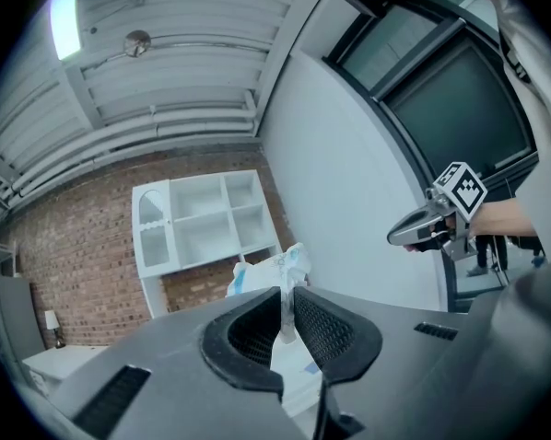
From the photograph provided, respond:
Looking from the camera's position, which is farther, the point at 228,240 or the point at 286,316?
the point at 228,240

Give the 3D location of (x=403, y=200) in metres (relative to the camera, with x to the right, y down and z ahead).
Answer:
(0.661, -0.103, 0.558)

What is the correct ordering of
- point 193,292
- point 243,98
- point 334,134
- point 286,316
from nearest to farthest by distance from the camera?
point 286,316, point 334,134, point 193,292, point 243,98

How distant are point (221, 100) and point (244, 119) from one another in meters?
0.375

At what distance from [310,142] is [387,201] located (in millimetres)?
744

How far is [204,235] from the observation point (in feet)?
3.678

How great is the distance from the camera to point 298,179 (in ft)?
4.096

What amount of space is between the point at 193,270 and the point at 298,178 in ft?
4.063

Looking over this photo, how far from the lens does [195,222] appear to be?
1.012 meters

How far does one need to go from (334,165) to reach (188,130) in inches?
54.45

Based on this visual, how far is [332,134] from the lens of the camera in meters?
0.836

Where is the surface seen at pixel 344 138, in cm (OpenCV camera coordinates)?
(44.1, -53.5, 76.8)

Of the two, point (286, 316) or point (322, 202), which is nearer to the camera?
point (286, 316)

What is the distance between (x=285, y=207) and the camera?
1.539 metres

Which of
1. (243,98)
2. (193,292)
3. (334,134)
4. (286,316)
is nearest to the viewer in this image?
(286,316)

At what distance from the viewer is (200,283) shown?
105.1 cm

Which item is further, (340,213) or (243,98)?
(243,98)

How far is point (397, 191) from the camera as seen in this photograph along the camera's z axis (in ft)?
1.892

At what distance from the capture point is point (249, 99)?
49.07 inches

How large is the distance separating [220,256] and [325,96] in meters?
1.364

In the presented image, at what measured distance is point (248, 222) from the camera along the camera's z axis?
1297mm

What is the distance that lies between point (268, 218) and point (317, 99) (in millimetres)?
1022

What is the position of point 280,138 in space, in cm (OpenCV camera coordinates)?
(4.5, -86.2, 134.5)
